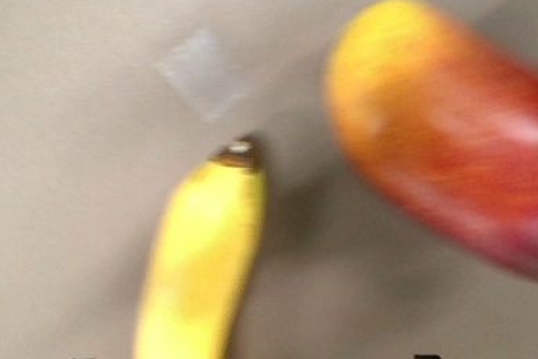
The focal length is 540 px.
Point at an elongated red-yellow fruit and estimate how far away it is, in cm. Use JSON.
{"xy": [485, 149], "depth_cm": 15.6}
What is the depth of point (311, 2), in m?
0.196
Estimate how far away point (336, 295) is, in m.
0.233
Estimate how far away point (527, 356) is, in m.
0.240
